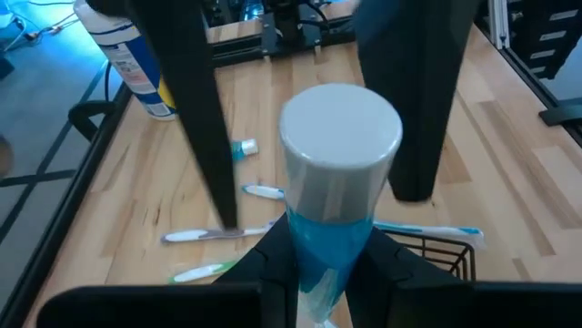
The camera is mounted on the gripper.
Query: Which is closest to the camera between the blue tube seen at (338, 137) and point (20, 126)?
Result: blue tube seen at (338, 137)
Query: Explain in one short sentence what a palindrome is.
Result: A palindrome is a word or phrase that reads the same forwards and backwards.
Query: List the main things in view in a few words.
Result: Toothbrushes, capped tubes, wire basket, white-and-blue canister, wooden table, gripper
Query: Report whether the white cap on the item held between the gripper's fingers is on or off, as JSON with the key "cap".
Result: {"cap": "on"}
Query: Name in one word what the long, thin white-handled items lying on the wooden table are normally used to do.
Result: Brushing
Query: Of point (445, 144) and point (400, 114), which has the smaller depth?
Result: point (400, 114)
